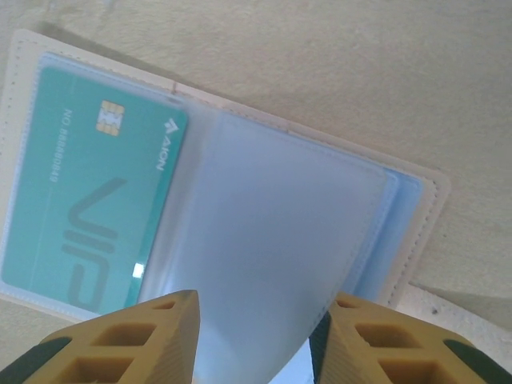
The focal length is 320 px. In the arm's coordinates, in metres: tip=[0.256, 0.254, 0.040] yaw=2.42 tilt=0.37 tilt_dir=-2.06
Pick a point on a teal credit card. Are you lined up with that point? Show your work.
Teal credit card: at (104, 139)
Where the gripper would land: (258, 291)
Gap right in the image ≈ -0.058 m
Gap up in the image ≈ 0.050 m
Image right, in the arm's axes = (cos(yaw), sin(yaw)) = (cos(2.42), sin(2.42)) = (-0.751, 0.661)
Image up, in the arm's axes = (-sin(yaw), cos(yaw)) = (-0.661, -0.751)
Move = gap right × image right + gap up × image up = -0.058 × (-0.751, 0.661) + 0.050 × (-0.661, -0.751) = (0.011, -0.076) m
Target = tip + move = (0.256, 0.254) + (0.011, -0.076) = (0.267, 0.178) m
Distance to move = √(0.011² + (-0.076)²) = 0.077 m
Lined up (within 0.02 m)? 0.077 ≥ 0.02, so no
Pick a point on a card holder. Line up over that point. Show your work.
Card holder: at (283, 215)
Where the gripper would land: (258, 291)
Gap right in the image ≈ 0.008 m
Gap up in the image ≈ 0.026 m
Image right, in the arm's axes = (cos(yaw), sin(yaw)) = (cos(2.42), sin(2.42)) = (-0.751, 0.661)
Image up, in the arm's axes = (-sin(yaw), cos(yaw)) = (-0.661, -0.751)
Move = gap right × image right + gap up × image up = 0.008 × (-0.751, 0.661) + 0.026 × (-0.661, -0.751) = (-0.023, -0.014) m
Target = tip + move = (0.256, 0.254) + (-0.023, -0.014) = (0.233, 0.240) m
Distance to move = √((-0.023)² + (-0.014)²) = 0.027 m
Already lined up (within 0.02 m)? 0.027 ≥ 0.02, so no
